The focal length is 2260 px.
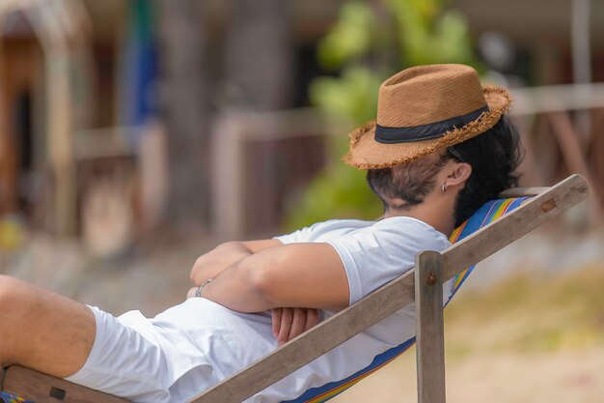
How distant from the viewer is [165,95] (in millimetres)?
24281

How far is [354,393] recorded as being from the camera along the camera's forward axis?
12937 millimetres

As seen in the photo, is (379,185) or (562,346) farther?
(562,346)

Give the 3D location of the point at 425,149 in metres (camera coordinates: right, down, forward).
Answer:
(0.35, -0.15, 6.43)

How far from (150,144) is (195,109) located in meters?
1.45

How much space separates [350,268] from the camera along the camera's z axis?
19.4 ft

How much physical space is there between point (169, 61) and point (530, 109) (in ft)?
25.0

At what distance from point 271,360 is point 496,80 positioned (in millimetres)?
15984

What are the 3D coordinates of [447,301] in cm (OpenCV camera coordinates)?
(43, 30, 675)

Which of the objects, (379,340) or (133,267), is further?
(133,267)

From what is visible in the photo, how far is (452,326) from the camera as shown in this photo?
49.5 feet

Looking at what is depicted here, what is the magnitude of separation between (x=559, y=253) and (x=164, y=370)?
33.2ft

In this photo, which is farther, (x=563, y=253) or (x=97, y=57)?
(x=97, y=57)

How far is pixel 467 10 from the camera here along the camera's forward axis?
3059 centimetres

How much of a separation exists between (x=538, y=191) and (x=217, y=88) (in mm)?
19143

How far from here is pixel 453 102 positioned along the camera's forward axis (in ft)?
21.4

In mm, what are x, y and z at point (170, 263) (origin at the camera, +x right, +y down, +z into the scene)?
(-1253, 587, 21453)

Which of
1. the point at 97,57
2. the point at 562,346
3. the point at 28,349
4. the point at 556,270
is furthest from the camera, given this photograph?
the point at 97,57

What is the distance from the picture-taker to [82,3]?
1193 inches

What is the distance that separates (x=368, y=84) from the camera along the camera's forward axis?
60.6ft

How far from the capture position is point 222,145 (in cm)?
2273

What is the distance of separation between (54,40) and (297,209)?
32.6 feet

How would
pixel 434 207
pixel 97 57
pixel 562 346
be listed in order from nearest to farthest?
pixel 434 207 < pixel 562 346 < pixel 97 57
